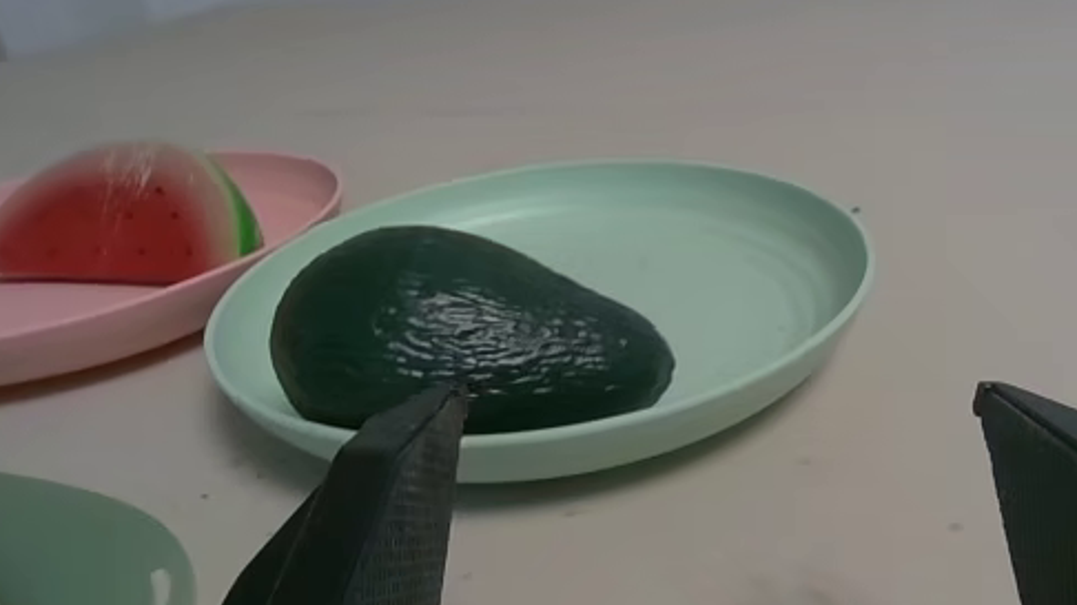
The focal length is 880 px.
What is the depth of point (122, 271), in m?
0.328
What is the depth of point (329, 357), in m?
0.205
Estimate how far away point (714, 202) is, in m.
0.337
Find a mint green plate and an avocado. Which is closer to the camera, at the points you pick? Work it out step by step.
Mint green plate: pixel (743, 264), depth: about 30.7 cm
Avocado: pixel (408, 309), depth: about 20.8 cm
Comparison: 20.8 < 30.7
Answer: avocado
